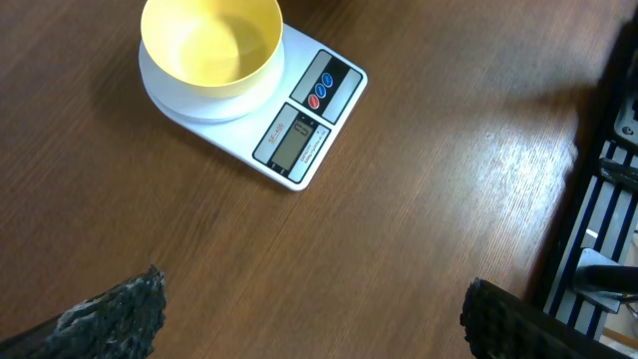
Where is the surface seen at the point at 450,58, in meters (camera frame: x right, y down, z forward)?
(0.156, -0.145, 0.384)

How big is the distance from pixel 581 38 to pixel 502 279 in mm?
323

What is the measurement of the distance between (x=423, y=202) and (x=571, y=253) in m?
0.16

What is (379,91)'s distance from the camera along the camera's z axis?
36.8cm

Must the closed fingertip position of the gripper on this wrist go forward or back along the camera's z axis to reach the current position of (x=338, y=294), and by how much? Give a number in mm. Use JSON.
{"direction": "forward", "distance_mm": 223}

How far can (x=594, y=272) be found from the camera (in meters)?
0.31

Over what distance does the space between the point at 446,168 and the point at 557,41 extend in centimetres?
23.1

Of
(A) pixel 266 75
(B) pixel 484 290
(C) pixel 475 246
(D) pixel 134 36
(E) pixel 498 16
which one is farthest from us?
(E) pixel 498 16

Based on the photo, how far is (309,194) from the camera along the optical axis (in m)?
0.34

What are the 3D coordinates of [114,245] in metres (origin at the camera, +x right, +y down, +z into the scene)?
(-0.200, 0.064, 0.313)

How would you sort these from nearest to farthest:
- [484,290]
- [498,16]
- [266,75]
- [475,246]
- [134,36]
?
[484,290]
[266,75]
[475,246]
[134,36]
[498,16]

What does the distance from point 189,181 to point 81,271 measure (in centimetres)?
13.0

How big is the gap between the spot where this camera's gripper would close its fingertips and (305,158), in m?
0.24

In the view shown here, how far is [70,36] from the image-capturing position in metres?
0.36

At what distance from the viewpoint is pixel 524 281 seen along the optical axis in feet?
1.10

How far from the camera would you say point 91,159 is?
0.33m

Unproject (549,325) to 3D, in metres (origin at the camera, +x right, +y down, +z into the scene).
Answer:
(0.049, 0.031, 0.067)

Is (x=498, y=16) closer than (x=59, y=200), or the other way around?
(x=59, y=200)

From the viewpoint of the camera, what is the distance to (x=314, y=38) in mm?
376

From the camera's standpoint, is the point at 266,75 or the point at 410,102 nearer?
the point at 266,75

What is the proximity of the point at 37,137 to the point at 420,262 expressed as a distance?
41.4cm

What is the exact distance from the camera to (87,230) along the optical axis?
31.4 cm

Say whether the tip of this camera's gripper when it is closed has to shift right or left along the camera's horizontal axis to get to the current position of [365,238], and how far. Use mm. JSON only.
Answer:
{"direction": "right", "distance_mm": 48}

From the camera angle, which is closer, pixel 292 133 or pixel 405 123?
pixel 292 133

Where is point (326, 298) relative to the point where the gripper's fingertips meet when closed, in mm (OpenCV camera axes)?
(8, 82, 221)

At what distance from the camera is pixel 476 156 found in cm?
36.0

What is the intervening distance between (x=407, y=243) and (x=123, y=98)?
33.9cm
